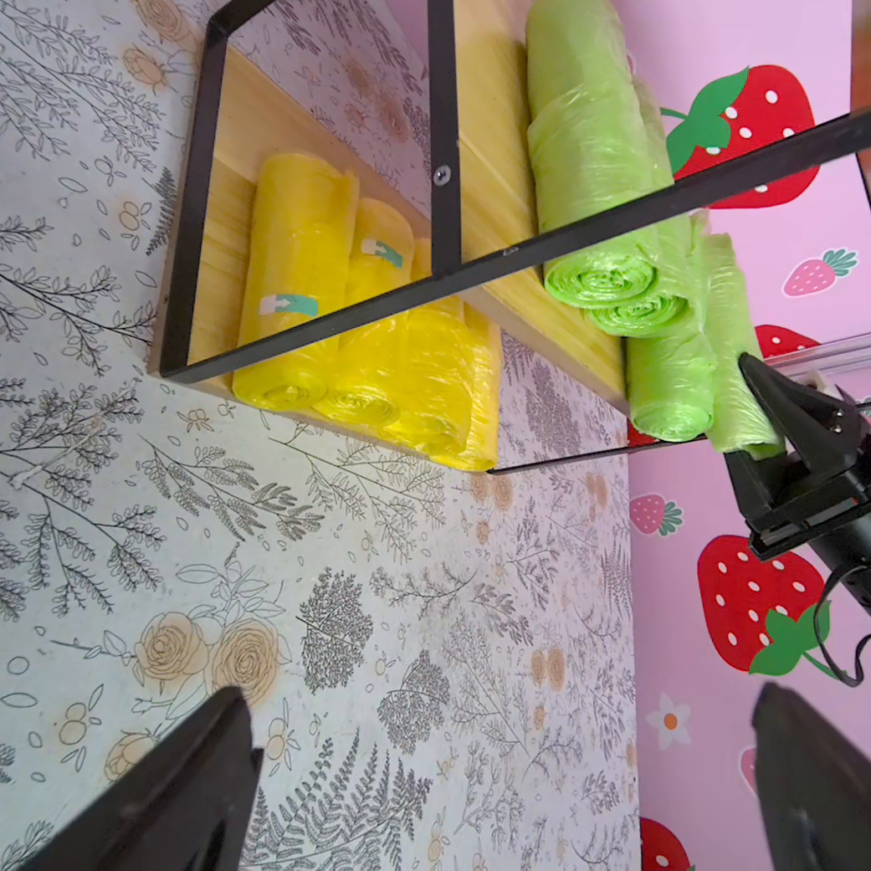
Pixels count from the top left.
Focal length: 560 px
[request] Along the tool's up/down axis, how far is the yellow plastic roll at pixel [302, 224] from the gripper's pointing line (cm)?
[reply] Offset is 2.7 centimetres up.
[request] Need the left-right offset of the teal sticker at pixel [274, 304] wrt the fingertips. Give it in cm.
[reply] Something like 11.8 centimetres left.
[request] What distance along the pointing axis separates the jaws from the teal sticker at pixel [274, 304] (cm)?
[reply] Looks like 20.2 centimetres.
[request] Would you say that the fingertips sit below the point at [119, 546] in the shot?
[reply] Yes.
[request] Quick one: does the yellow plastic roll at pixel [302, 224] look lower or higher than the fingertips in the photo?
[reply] The yellow plastic roll at pixel [302, 224] is higher in the photo.
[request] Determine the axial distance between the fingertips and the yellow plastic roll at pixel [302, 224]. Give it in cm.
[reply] Approx. 23.7 centimetres.
